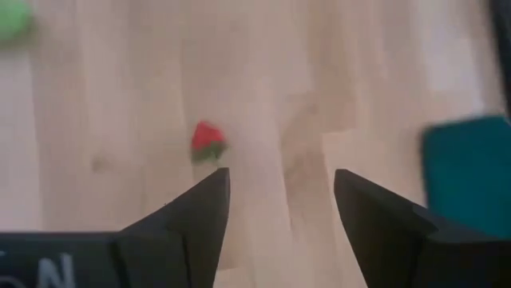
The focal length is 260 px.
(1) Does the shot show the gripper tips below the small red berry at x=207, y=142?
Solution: yes
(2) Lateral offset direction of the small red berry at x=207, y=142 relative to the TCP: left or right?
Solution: left
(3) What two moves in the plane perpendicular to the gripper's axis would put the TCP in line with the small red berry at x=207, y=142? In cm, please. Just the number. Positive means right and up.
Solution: -6.1, -3.7
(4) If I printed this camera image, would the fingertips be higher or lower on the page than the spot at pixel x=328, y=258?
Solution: higher
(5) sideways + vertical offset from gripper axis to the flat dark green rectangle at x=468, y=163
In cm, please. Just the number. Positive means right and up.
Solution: 23.4, -7.0
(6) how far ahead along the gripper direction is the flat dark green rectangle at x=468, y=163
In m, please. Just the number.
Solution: 0.175
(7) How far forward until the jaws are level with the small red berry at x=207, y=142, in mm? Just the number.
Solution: 157
